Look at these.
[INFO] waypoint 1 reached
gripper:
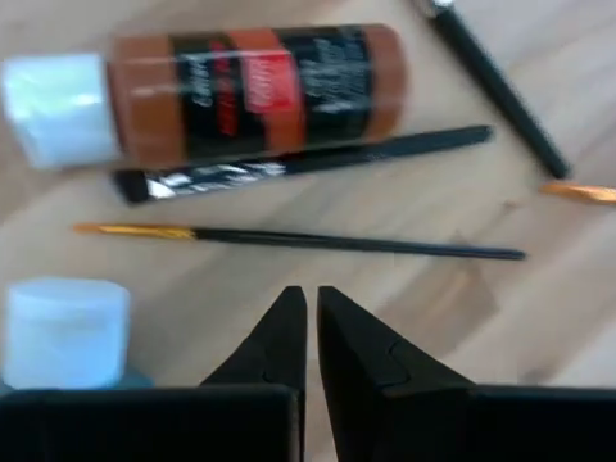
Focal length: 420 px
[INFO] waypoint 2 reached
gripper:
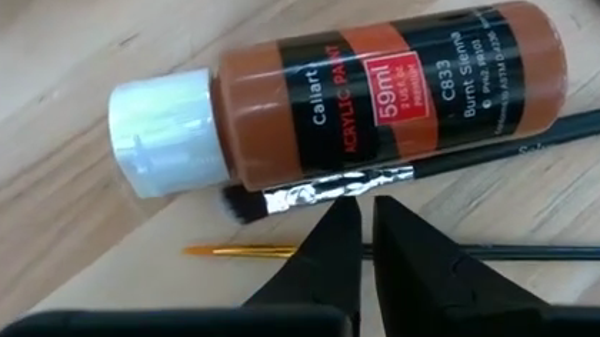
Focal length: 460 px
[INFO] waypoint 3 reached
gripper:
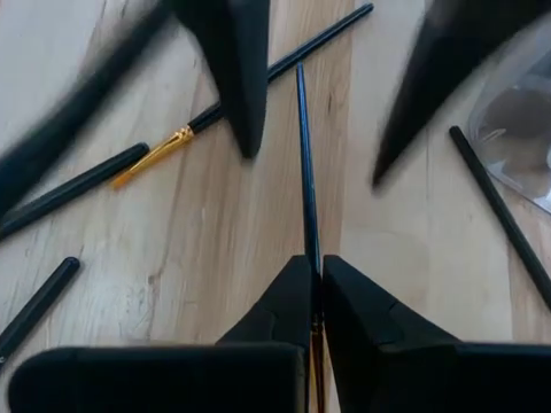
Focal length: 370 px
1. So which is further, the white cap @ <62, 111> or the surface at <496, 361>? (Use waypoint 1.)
the surface at <496, 361>
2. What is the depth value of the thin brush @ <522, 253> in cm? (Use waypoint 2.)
13.0 cm
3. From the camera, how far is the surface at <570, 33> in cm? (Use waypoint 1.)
17.0 cm
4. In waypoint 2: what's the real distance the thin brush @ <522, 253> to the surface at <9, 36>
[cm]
15.2 cm
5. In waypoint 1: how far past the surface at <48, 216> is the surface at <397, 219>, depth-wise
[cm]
3.8 cm
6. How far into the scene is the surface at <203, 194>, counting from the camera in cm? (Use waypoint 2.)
12.7 cm
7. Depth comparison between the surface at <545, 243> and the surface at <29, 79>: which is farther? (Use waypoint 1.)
the surface at <545, 243>
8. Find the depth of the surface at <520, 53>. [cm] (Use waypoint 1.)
16.4 cm
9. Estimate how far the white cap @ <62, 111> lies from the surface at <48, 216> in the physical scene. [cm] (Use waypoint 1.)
4.0 cm
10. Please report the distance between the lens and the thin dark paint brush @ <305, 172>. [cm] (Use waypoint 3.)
17.3 cm
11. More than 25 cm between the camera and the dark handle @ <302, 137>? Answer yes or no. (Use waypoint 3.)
no
